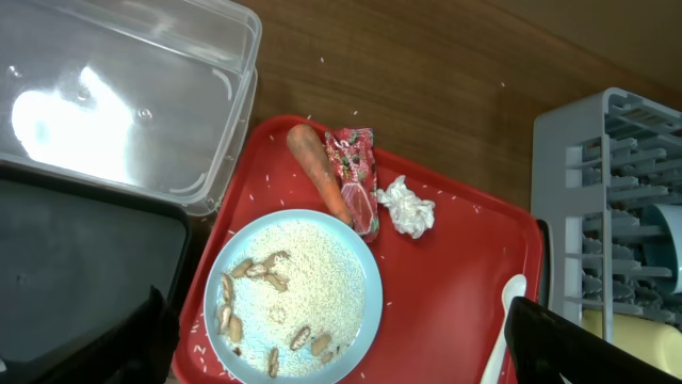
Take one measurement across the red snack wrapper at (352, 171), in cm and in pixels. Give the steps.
Physical size ≈ 12.2 cm
Edge pixels: (348, 128), (358, 234)
Size in the image = √((358 − 348)² + (234 − 128)²) = 106 px
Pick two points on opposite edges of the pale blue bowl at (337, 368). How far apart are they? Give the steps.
Physical size ≈ 18.5 cm
Edge pixels: (205, 296), (382, 296)
Size in the image = 382 − 205 = 177 px
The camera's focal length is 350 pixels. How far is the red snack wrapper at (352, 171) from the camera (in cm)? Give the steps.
Distance from the camera = focal length × physical size / size in the image = 350 × 12.2 / 106 = 40.3 cm
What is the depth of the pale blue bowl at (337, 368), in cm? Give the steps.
Distance from the camera = focal length × physical size / size in the image = 350 × 18.5 / 177 = 36.6 cm
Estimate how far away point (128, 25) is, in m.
0.364
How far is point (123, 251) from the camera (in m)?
0.329
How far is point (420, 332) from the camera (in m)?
0.405
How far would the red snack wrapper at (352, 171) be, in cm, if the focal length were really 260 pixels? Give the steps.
Distance from the camera = focal length × physical size / size in the image = 260 × 12.2 / 106 = 29.9 cm
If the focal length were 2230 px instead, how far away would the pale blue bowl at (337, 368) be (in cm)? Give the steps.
Distance from the camera = focal length × physical size / size in the image = 2230 × 18.5 / 177 = 233.1 cm
